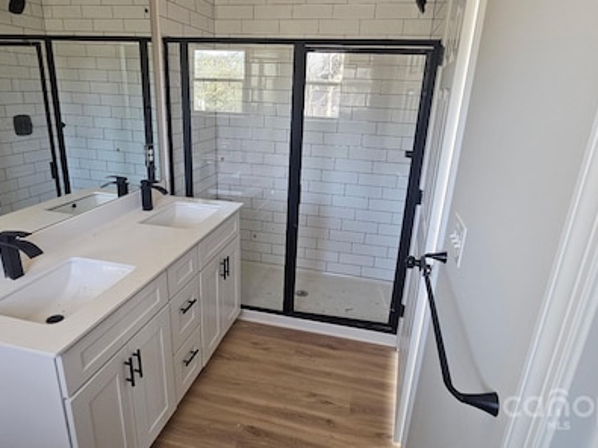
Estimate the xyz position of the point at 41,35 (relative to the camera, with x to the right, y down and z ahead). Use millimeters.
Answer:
(-1118, -817, 1682)

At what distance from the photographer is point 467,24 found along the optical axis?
4.54 feet

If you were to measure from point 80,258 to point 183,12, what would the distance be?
178 cm

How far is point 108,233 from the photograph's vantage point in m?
1.98

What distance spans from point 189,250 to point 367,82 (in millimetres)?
1970

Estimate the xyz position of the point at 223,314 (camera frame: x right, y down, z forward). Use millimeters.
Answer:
(-475, 561, 2456)

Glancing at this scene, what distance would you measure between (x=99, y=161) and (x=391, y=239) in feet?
7.43

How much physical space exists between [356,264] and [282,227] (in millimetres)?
722

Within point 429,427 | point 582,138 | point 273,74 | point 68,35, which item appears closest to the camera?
point 582,138

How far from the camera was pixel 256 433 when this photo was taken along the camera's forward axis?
6.22ft

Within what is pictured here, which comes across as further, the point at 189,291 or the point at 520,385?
the point at 189,291

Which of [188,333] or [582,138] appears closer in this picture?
[582,138]

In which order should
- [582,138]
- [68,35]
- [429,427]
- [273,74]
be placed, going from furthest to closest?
[273,74] > [68,35] > [429,427] > [582,138]

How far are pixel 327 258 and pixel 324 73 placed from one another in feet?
5.01

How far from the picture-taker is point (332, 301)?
120 inches

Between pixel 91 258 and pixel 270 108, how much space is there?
2.02 m

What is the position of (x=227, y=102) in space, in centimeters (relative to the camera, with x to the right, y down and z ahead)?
(-59, -100, 323)

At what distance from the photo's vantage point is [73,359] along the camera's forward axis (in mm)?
1154

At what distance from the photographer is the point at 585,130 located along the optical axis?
1.65 feet

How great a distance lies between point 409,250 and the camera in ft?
8.23

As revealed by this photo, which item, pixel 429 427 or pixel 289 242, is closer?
pixel 429 427

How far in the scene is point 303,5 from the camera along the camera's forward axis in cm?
298

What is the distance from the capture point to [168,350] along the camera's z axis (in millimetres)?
1767
